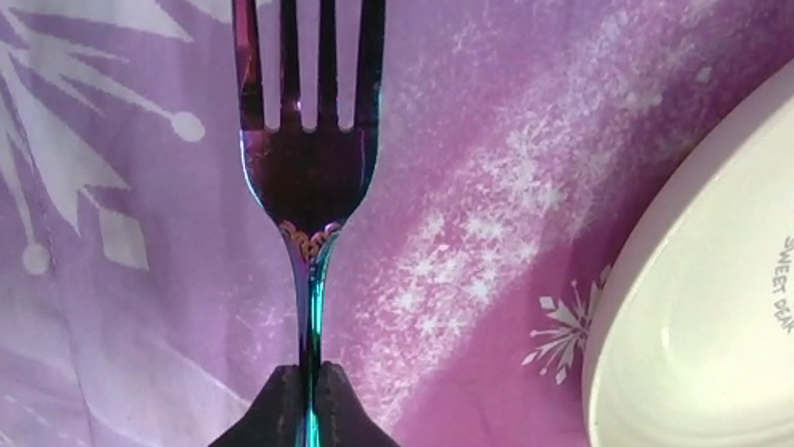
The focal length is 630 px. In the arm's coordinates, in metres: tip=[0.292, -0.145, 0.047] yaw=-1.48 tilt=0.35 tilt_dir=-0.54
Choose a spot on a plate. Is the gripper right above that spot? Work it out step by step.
Plate: at (697, 359)
Where the gripper would land: (287, 311)
Offset right in the picture ≈ 0.140 m
Offset up in the picture ≈ -0.038 m
Picture right, in the arm's axes = (cos(yaw), sin(yaw)) = (cos(-1.48), sin(-1.48)) = (0.091, -0.996)
Picture up, in the arm's axes = (-sin(yaw), cos(yaw)) = (0.996, 0.091)
Move = offset right * picture right + offset up * picture up = 0.140 * (0.091, -0.996) + (-0.038) * (0.996, 0.091) = (-0.025, -0.143) m
Target = tip + move = (0.292, -0.145) + (-0.025, -0.143) = (0.267, -0.288) m
Length of the move = sqrt((-0.025)^2 + (-0.143)^2) = 0.145 m
Lined up (within 0.02 m)? 0.145 >= 0.02, so no
